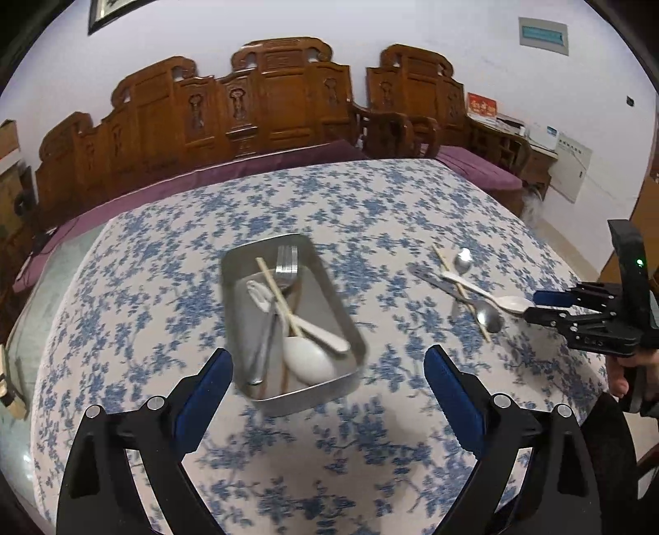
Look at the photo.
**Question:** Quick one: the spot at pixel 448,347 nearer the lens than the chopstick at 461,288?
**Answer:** Yes

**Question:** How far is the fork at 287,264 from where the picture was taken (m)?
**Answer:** 0.328 meters

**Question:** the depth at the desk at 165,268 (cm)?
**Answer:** 37.6 centimeters

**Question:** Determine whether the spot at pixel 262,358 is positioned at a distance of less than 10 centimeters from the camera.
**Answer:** No

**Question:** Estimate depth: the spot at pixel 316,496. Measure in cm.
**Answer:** 16.2 centimeters

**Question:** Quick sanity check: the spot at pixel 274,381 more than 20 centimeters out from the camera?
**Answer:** Yes

